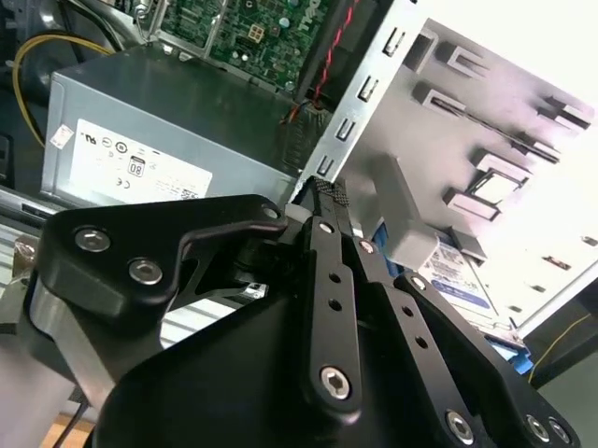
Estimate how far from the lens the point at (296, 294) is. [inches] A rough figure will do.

Around 4 in

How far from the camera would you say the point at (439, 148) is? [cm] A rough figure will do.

Around 36 cm

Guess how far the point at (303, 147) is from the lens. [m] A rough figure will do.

Around 0.25 m

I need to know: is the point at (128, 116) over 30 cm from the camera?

No

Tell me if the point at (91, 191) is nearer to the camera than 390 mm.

Yes

